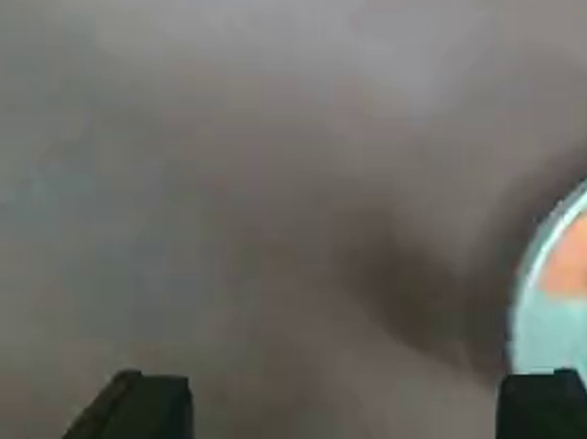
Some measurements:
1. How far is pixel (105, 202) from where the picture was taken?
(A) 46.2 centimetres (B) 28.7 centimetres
B
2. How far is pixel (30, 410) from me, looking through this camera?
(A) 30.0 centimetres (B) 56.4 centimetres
A
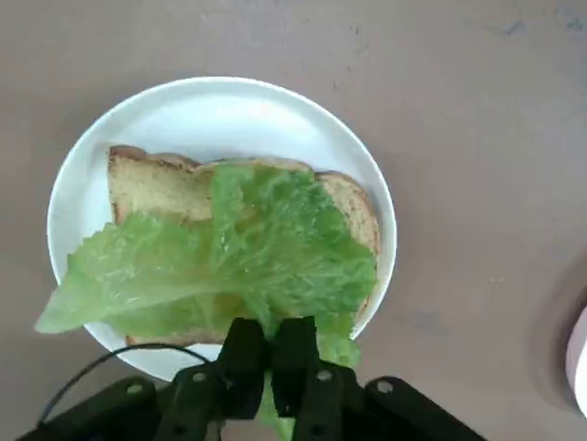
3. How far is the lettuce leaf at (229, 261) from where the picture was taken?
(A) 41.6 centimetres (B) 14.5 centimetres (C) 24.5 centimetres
B
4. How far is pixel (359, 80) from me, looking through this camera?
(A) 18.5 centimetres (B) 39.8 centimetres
A
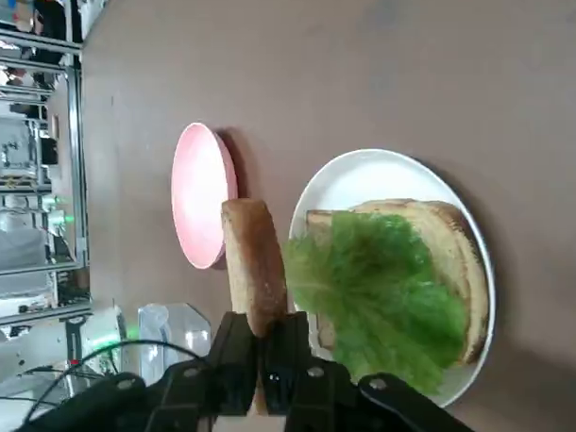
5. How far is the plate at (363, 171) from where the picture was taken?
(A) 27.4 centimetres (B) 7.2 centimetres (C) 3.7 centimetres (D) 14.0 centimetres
A
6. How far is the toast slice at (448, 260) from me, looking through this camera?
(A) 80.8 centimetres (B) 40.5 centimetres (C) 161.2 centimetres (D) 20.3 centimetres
D
